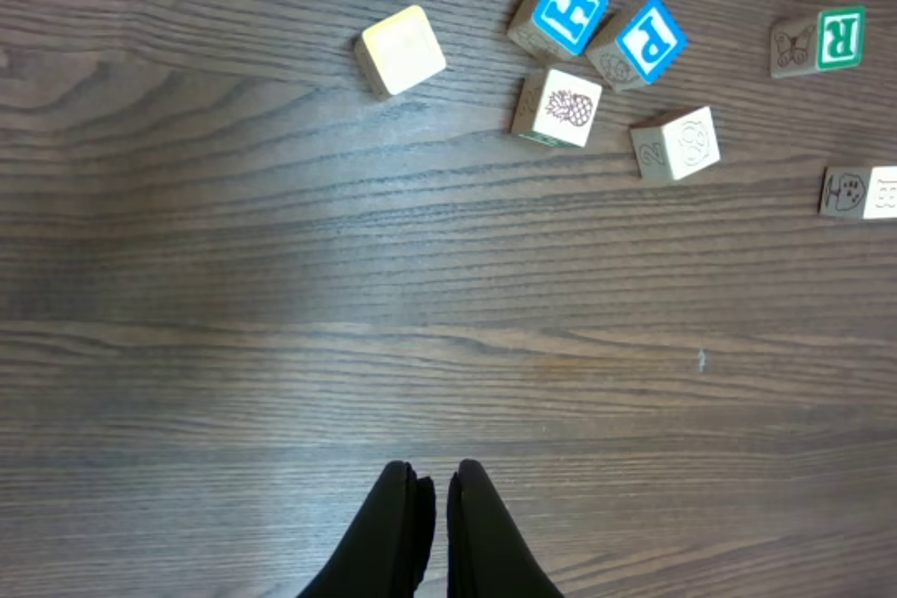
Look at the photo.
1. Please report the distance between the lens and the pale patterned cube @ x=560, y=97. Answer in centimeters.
approximately 26.1 centimeters
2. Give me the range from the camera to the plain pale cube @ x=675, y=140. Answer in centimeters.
approximately 28.0 centimeters
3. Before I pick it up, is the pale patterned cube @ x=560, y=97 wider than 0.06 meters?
no
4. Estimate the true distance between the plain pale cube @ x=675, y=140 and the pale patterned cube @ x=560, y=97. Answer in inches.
approximately 2.7 inches
